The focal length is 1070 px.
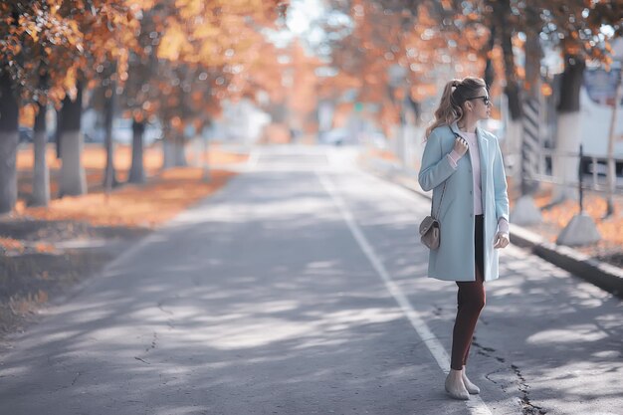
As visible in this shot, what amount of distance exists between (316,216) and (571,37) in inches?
321

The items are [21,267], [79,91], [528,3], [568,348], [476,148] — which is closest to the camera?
[476,148]

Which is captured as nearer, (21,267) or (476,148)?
(476,148)

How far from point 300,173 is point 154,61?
56.2 ft

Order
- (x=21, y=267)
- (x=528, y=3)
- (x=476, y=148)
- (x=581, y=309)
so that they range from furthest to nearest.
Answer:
(x=528, y=3) > (x=21, y=267) > (x=581, y=309) > (x=476, y=148)

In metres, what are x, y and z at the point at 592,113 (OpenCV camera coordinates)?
(8.25, -2.74, 31.34)

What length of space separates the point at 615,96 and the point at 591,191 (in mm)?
4953

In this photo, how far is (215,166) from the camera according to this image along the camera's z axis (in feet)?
174

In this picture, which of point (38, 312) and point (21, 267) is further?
point (21, 267)

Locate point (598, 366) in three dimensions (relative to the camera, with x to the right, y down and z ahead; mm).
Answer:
(2097, 1163, 7801)

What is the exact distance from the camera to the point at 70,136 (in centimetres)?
2638

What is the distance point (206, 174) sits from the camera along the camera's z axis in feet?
127

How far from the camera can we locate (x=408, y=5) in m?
24.8

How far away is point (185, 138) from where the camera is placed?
121ft

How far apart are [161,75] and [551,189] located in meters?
11.5

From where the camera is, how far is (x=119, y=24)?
534 inches

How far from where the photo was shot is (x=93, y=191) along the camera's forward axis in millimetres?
33250

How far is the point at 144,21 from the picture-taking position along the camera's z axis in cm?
2394

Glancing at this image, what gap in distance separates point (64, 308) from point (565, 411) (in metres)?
5.97

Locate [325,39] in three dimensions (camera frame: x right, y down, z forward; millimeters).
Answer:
(683, -7956, 50531)

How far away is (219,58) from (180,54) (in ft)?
12.5

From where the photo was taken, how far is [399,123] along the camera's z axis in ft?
171
